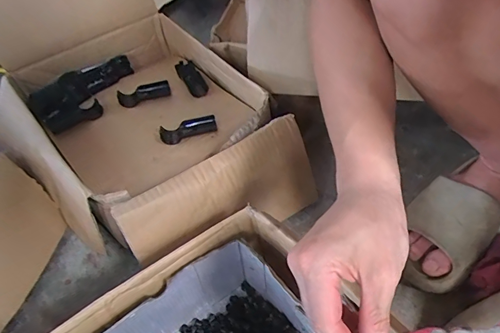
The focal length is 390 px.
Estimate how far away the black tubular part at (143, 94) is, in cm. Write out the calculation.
Opposite edges: (118, 101), (170, 88)
Actual span ≈ 8.9 cm
Apparent span = √((170 − 118)² + (101 − 88)²) = 54 px
Distance from the camera = focal length × actual span / apparent span = 390 × 8.9 / 54 = 64.3 cm
